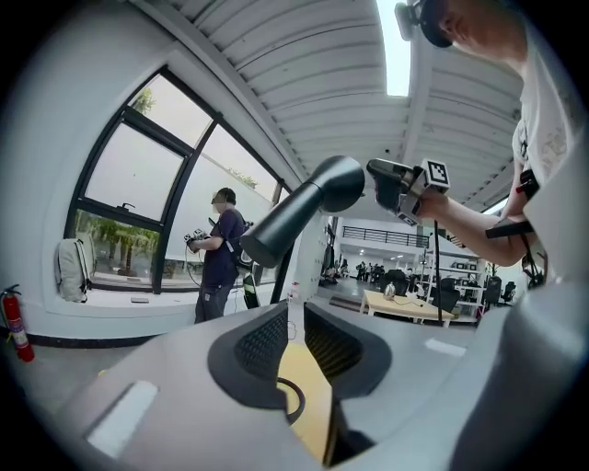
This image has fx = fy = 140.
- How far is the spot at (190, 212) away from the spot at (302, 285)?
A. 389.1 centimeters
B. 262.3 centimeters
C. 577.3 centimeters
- B.
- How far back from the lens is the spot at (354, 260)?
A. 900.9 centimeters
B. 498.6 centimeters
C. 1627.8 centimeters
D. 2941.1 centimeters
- B.
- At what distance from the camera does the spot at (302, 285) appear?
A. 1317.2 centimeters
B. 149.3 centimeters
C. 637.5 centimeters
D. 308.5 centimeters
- D.
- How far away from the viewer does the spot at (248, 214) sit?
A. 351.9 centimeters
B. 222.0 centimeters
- B.
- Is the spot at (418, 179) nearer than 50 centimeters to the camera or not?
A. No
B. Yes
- B.
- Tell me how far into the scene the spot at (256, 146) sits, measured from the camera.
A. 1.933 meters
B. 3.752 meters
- A.
